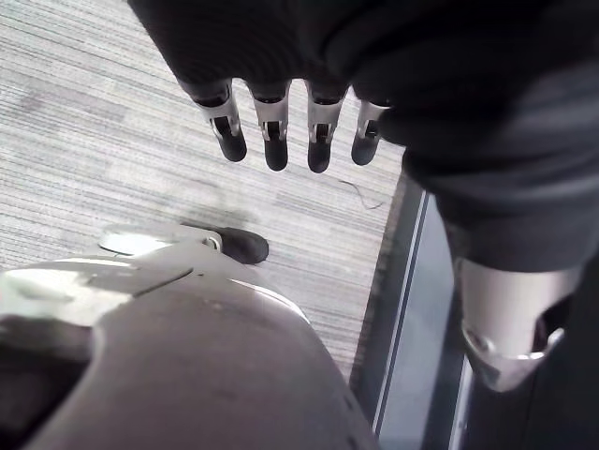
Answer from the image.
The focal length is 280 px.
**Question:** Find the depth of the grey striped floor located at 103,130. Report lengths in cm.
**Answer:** approximately 52 cm

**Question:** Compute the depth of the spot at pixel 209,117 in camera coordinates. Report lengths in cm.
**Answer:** approximately 14 cm

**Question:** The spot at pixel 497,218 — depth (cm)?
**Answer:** approximately 6 cm

